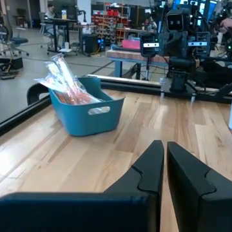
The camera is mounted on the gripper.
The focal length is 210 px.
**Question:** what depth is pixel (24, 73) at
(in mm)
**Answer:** From the viewpoint of this photo, pixel (24, 73) is 4269 mm away.

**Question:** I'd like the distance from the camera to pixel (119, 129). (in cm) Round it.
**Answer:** From the viewpoint of this photo, pixel (119, 129) is 50 cm away.

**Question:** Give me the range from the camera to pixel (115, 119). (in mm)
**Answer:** The range from the camera to pixel (115, 119) is 485 mm.

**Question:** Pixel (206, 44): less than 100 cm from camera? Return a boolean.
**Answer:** true

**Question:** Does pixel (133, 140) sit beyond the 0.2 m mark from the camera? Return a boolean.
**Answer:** true

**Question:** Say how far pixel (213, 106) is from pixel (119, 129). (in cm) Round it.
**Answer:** Taking depth into account, pixel (213, 106) and pixel (119, 129) are 36 cm apart.

